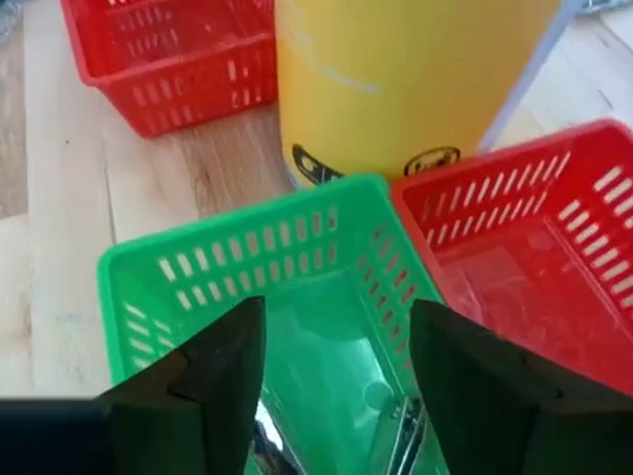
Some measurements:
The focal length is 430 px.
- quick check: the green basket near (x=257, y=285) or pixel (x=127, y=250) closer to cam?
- That's pixel (x=127, y=250).
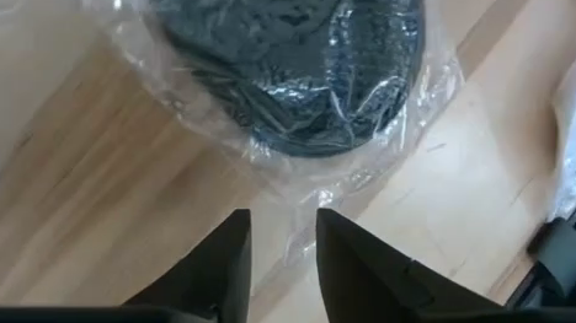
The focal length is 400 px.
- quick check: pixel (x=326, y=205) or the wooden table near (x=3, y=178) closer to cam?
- That's the wooden table near (x=3, y=178).
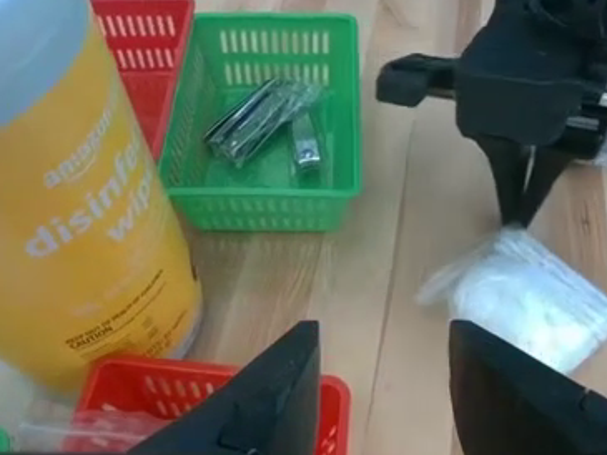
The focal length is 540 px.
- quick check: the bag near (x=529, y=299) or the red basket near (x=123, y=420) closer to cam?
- That's the red basket.
